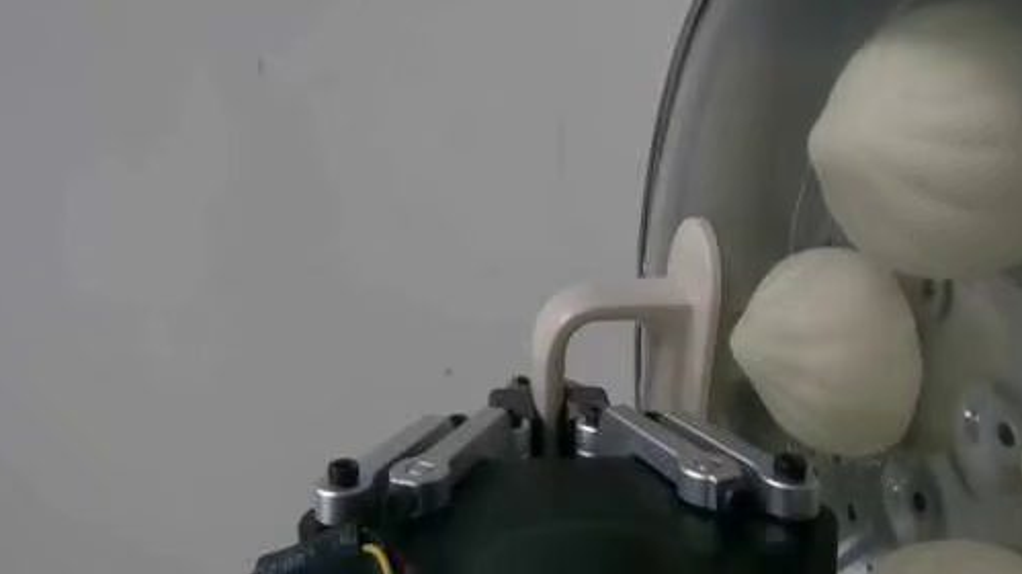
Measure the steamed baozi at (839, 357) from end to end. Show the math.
Actual size: about 7.3 cm
Endpoints: (778, 263), (894, 442)
Apparent size = sqrt((894 - 778)^2 + (442 - 263)^2) = 213 px
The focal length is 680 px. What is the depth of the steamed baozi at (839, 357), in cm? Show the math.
Depth = focal length * actual size / apparent size = 680 * 7.3 / 213 = 23.3 cm
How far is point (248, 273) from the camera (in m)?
0.497
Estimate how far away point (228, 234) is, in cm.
49.3
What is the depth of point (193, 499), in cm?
51.3
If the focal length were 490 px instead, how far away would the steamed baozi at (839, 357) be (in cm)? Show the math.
Depth = focal length * actual size / apparent size = 490 * 7.3 / 213 = 16.8 cm
